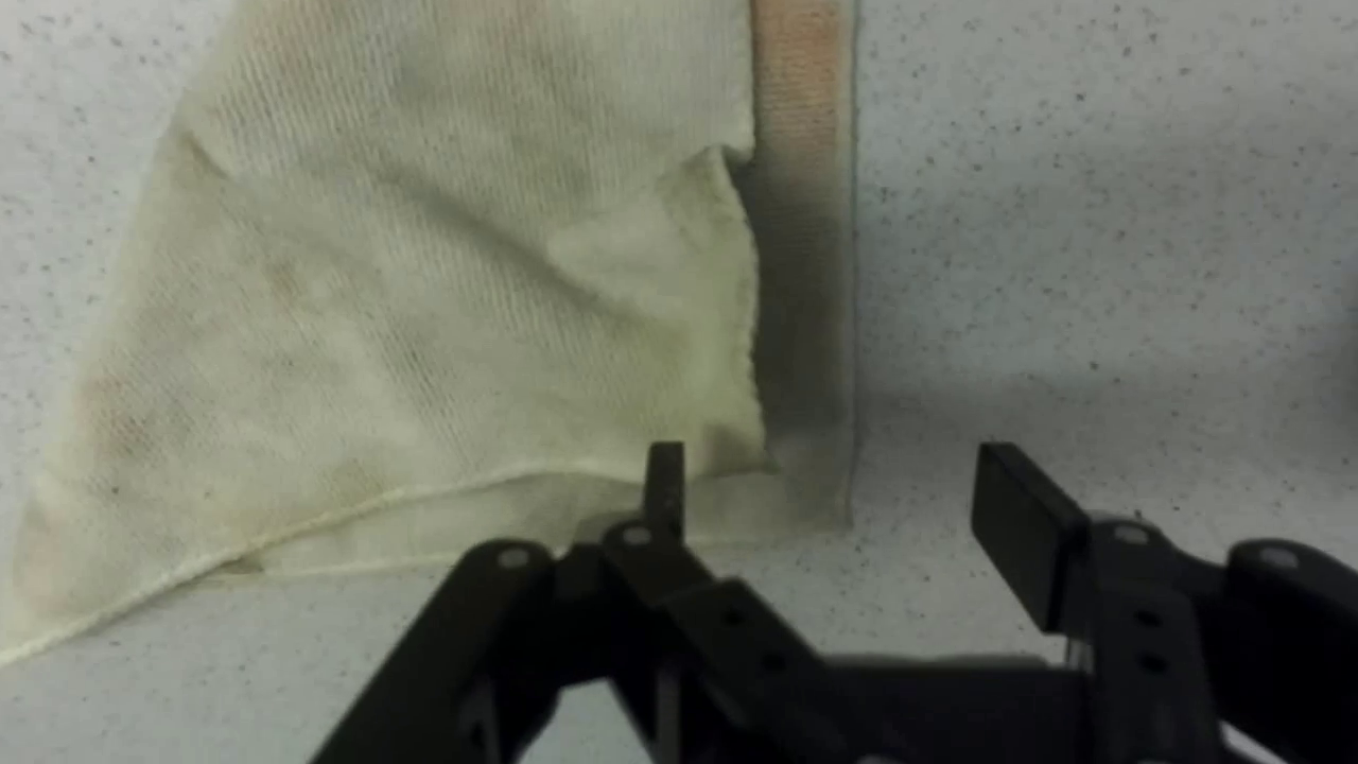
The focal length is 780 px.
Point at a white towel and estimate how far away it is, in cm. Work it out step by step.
Position in the image: (424, 317)
Opposite edges: (90, 333), (758, 310)
Size in the image = sqrt((758 - 90)**2 + (333 - 310)**2) = 668 px
Real size ~ 17.8 cm
Depth = focal length * real size / size in the image = 780 * 17.8 / 668 = 20.8 cm
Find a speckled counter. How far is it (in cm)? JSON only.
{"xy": [1115, 211], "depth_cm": 21.1}
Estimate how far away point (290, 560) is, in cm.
24.1
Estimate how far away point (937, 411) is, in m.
0.233
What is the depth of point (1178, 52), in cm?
19.5
